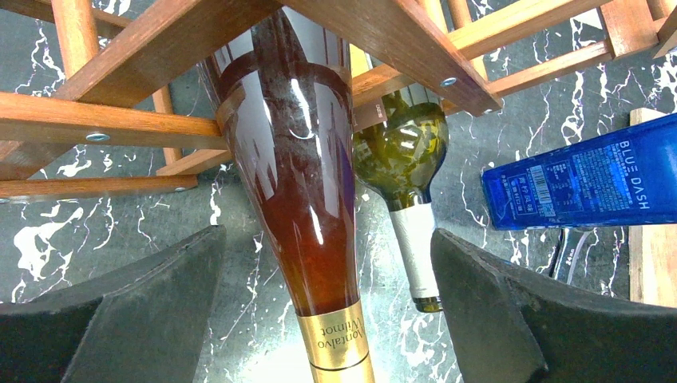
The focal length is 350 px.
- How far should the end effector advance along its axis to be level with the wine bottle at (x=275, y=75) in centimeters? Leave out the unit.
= 4
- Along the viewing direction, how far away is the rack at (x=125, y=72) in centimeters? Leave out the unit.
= 11
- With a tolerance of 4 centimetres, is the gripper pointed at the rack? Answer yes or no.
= No
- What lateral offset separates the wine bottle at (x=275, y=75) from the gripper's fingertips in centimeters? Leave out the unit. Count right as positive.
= -2
